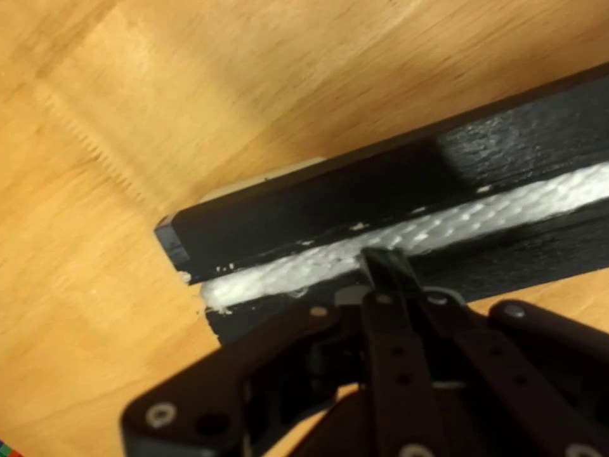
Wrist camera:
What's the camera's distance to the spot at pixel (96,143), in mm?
About 221 mm
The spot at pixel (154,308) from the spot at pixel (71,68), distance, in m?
About 0.130 m
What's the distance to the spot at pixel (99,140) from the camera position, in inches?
About 8.7 in
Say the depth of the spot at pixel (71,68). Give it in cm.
About 20.6 cm
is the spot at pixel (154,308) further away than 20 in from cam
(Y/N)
N
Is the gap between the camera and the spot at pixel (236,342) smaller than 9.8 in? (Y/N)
Y
